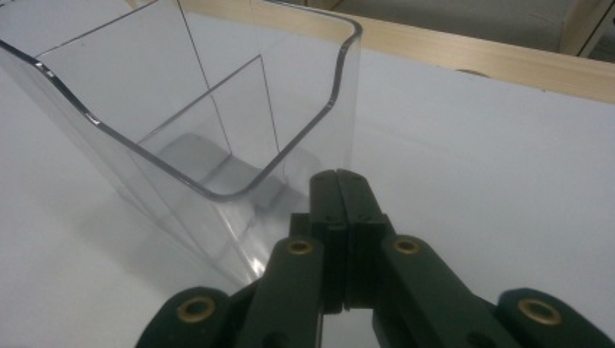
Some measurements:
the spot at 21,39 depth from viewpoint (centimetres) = 31.6
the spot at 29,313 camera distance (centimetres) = 14.4
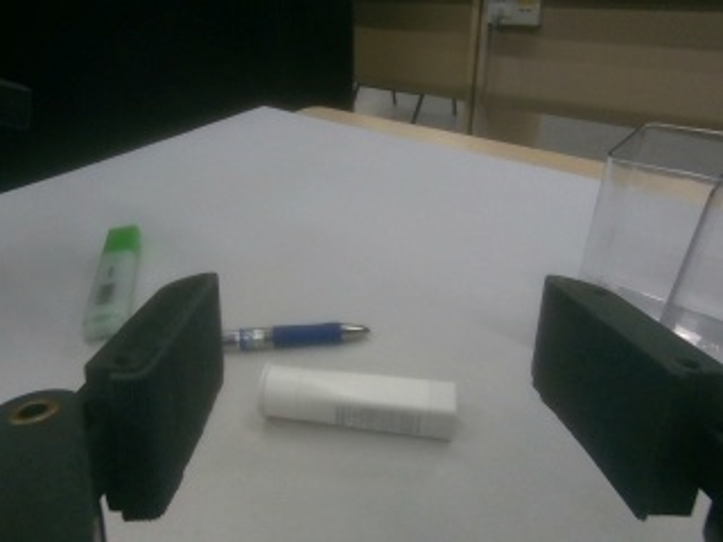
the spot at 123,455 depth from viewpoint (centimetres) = 6.5
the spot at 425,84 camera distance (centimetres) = 185.6
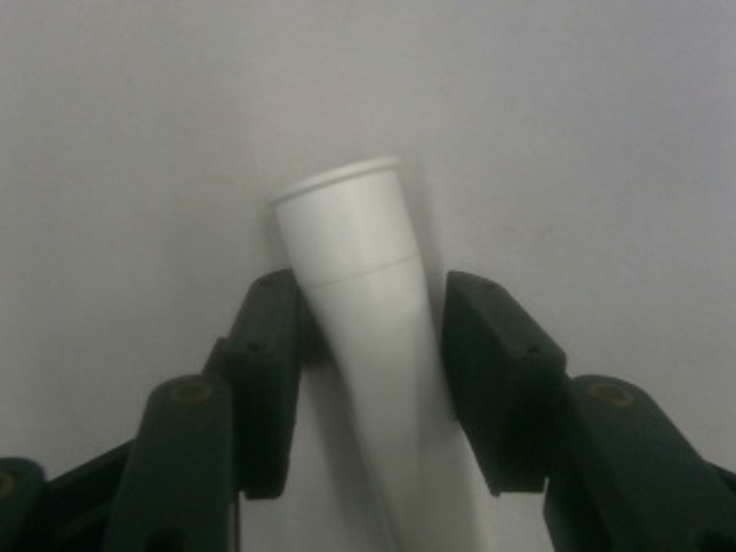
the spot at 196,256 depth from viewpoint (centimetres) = 10.4
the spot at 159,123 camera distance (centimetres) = 10.2
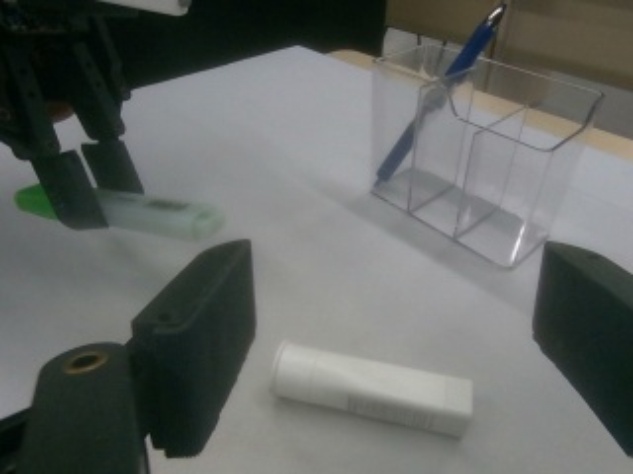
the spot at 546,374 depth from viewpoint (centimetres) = 20.7
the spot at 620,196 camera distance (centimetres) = 32.0
